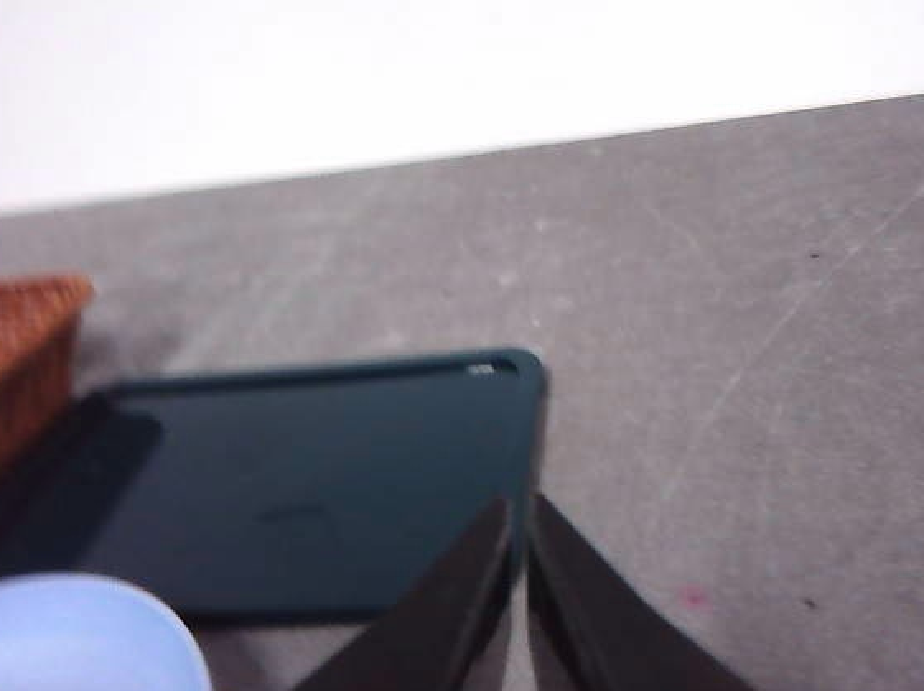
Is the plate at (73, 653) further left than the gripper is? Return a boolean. True
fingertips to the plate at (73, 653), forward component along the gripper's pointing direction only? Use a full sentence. The forward offset of the plate at (73, 653) from the gripper's fingertips along the tool axis is 0.11 m.
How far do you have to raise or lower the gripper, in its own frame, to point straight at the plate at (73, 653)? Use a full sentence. For the arm to point straight at the plate at (73, 653), its up/down shift in the tool frame is 0.14 m down.
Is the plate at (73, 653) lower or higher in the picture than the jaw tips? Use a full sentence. In the picture, the plate at (73, 653) appears lower than the jaw tips.
